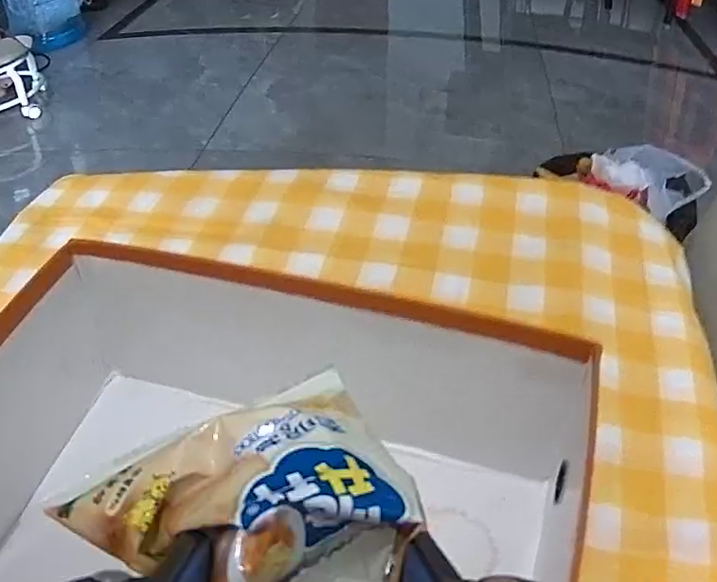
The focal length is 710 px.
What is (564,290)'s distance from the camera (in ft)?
1.724

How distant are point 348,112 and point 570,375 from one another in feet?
4.777

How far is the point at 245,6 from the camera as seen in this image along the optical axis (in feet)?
7.905

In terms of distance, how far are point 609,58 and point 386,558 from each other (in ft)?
7.359

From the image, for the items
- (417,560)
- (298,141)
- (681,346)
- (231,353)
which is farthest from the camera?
(298,141)

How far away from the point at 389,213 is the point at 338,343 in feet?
0.813

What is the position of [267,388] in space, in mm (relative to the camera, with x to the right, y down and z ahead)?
(-54, 57, 414)

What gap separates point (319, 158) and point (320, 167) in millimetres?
40

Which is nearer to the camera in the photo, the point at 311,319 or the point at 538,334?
the point at 538,334

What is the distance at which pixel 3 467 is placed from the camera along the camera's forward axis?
0.351 meters

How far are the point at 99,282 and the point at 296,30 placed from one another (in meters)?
1.953

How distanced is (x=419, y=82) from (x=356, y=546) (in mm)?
1834

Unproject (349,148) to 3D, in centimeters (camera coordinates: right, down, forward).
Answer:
(-1.9, -32.1, 156.9)

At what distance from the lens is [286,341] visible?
0.382 meters

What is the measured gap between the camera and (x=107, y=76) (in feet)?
6.394

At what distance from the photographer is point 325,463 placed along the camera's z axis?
0.136 meters

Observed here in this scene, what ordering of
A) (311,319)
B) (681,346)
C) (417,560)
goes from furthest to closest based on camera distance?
(681,346)
(311,319)
(417,560)

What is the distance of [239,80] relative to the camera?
6.108ft

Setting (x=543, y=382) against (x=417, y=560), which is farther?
(x=543, y=382)

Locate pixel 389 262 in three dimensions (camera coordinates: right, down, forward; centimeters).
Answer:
(2.4, -2.2, 54.9)

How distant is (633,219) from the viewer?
1.986ft

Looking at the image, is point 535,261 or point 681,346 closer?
point 681,346

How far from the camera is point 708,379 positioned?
461 mm
